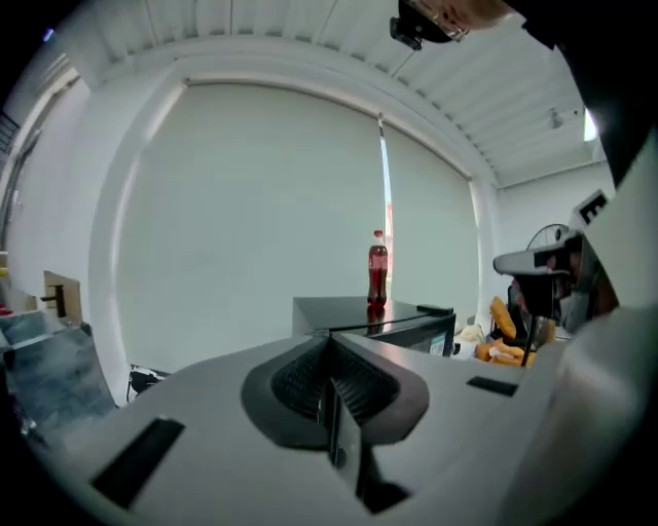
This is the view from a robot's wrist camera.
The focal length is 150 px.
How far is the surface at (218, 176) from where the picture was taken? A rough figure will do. roughly 26 inches
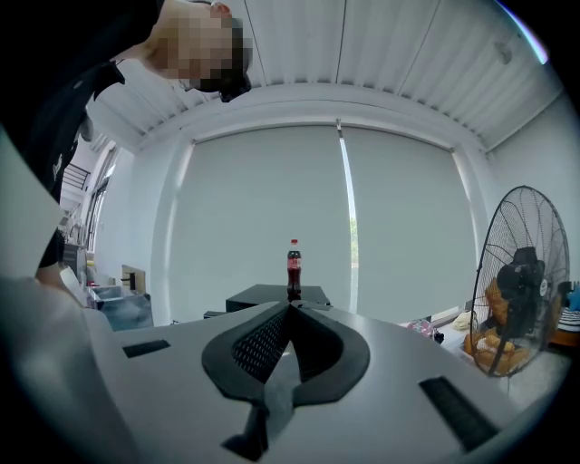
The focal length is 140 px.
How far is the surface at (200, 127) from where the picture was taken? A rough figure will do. roughly 45 inches
